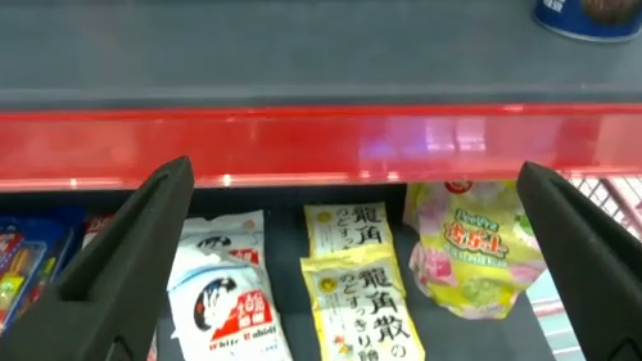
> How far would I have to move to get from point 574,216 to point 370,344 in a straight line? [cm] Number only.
38.4
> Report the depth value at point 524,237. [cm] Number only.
40.5
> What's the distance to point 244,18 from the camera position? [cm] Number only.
24.8
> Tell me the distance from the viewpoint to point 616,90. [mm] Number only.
196
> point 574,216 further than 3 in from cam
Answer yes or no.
yes
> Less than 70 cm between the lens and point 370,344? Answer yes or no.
yes
